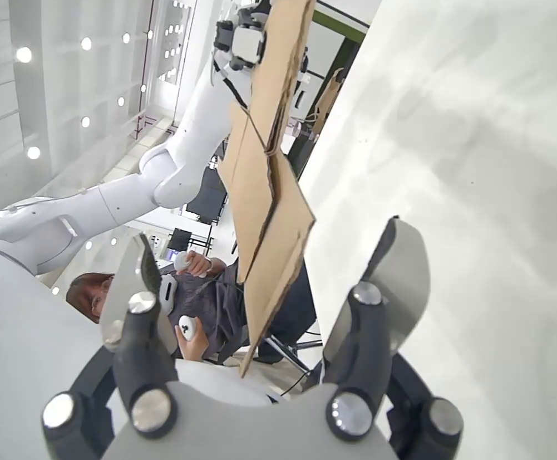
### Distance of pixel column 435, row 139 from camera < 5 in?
No.

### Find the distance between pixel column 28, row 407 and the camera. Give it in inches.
10.5

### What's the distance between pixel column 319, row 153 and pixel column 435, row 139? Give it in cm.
33.1

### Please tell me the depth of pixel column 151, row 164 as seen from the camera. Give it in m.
0.491

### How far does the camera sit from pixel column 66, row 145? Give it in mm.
4700

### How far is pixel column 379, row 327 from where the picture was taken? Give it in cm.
7.4

